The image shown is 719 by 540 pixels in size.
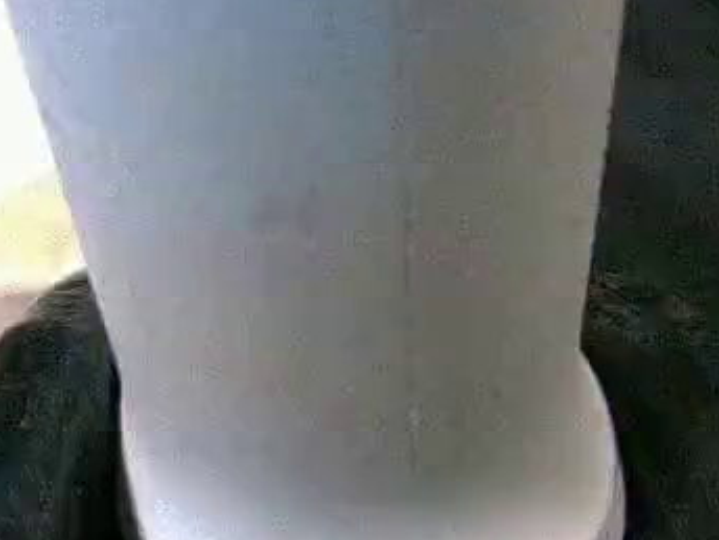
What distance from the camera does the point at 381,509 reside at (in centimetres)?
7.1

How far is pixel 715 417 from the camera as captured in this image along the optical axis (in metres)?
0.075

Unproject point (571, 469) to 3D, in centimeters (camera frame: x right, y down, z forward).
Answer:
(1.9, 1.9, 7.8)

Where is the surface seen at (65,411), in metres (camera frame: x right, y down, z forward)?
(-0.027, 0.013, 0.072)

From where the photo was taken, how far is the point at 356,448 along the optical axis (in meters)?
0.067

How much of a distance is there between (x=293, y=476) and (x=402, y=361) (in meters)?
0.015

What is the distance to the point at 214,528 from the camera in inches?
2.89

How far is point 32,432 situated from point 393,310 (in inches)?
1.33

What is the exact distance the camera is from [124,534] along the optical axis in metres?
0.078

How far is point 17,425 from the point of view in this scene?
0.069 meters

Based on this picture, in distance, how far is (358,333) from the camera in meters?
0.061

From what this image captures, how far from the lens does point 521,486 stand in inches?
2.95

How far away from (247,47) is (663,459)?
0.056 metres

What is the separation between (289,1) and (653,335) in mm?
54

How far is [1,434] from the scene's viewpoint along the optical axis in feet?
0.223

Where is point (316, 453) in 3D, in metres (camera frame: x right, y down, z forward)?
(-0.004, 0.015, 0.067)

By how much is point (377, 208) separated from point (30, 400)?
0.038 metres

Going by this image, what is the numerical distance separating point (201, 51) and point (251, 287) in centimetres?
1.7
